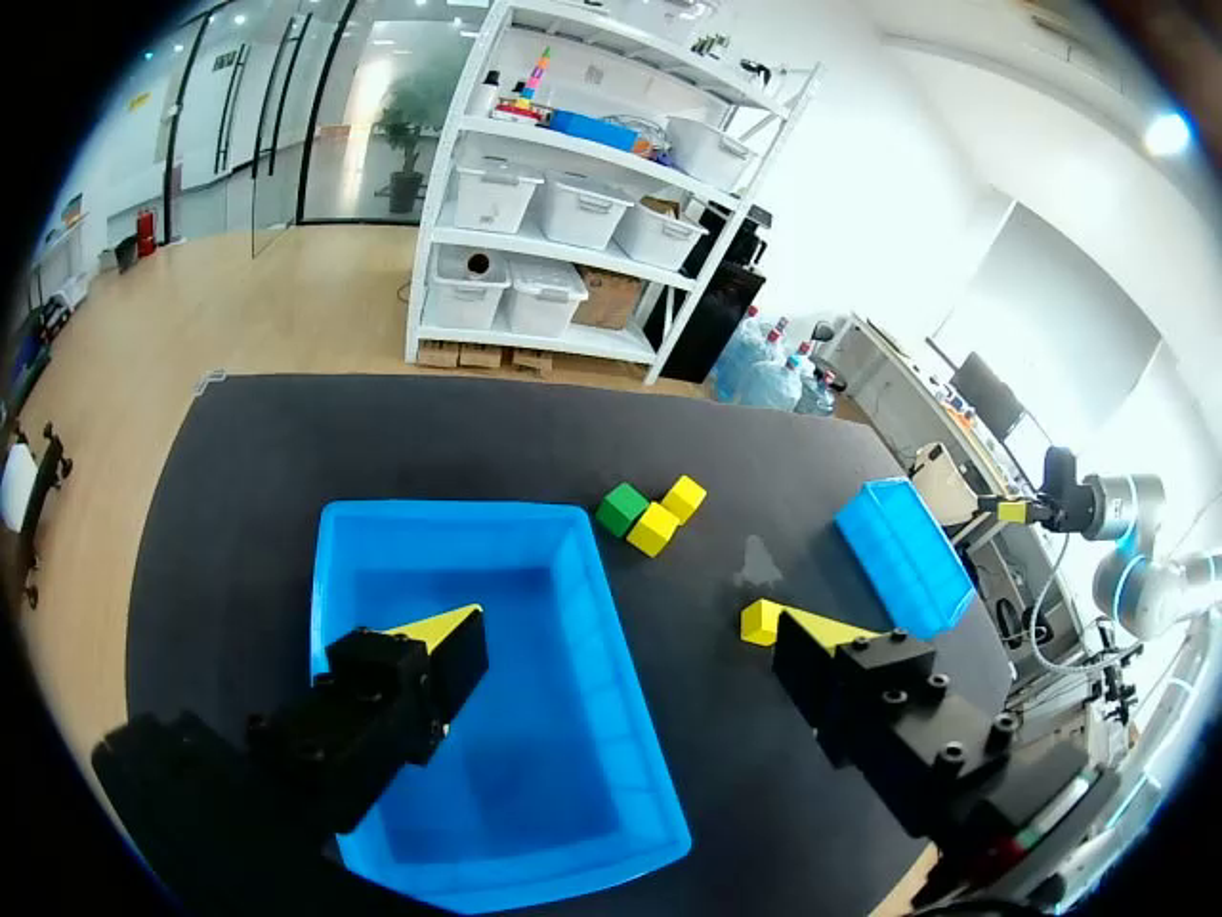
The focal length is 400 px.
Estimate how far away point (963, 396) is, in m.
2.175
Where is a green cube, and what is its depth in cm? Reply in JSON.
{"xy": [621, 507], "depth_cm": 33.6}
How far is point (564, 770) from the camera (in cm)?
20.1
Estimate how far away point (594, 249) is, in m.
1.347
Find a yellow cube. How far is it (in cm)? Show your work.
Pixel: (655, 526)
Edge pixels: (640, 547), (668, 511)
Apparent size = √((668 − 640)² + (547 − 511)²) = 46 px
True size ≈ 3.9 cm
Depth = focal length × true size / apparent size = 400 × 3.9 / 46 = 33.9 cm
